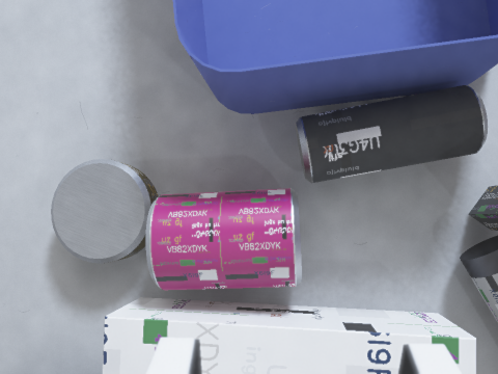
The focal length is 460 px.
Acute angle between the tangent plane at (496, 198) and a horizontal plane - 90 deg
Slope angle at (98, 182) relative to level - 0 deg
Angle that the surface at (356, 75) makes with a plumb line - 0 deg
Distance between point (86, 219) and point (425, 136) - 268mm
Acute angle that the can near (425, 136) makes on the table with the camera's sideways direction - 10 deg
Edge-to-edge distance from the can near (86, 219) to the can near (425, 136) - 125mm
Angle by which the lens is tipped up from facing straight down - 6 deg
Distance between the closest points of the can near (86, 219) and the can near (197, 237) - 7mm
